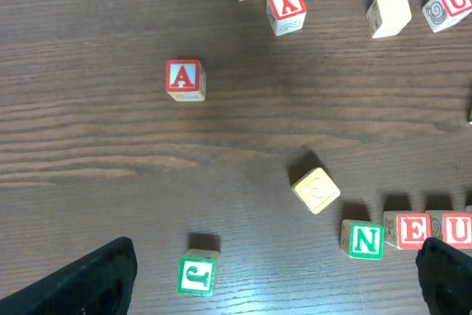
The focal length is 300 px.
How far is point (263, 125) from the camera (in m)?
0.295
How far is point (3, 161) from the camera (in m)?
0.279
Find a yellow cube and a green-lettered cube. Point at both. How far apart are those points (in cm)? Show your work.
Yellow cube: pixel (316, 190), depth: about 26.0 cm
Green-lettered cube: pixel (361, 236), depth: about 25.8 cm
Offset in the image plane: about 5.5 cm
Depth offset = 26.0 - 25.8 = 0.2 cm
Total distance = sqrt(offset in the image plane^2 + depth offset^2) = sqrt(5.5^2 + 0.2^2) = 5.5 cm
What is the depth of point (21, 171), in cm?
27.9
